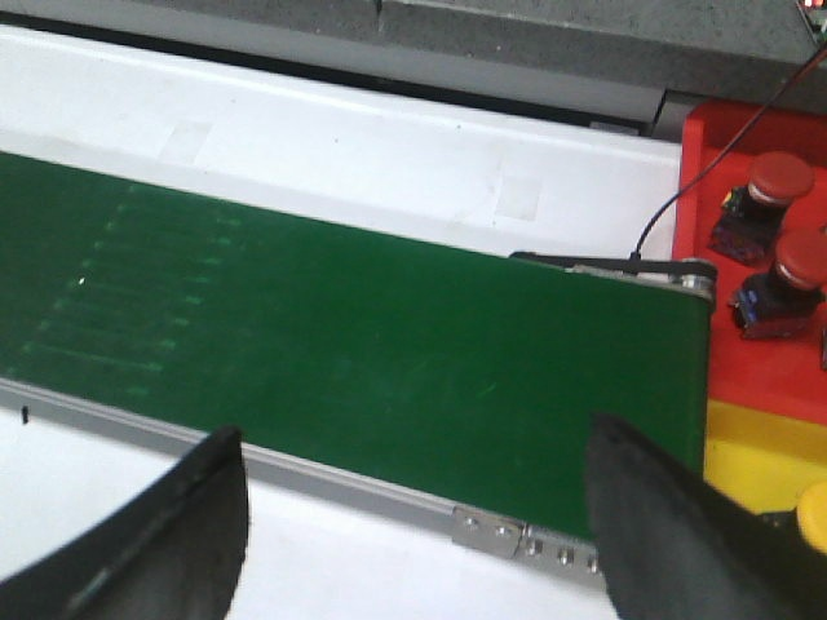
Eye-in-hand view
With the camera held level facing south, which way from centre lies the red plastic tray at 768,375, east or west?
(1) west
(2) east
1
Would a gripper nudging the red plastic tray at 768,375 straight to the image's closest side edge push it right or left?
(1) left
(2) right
2
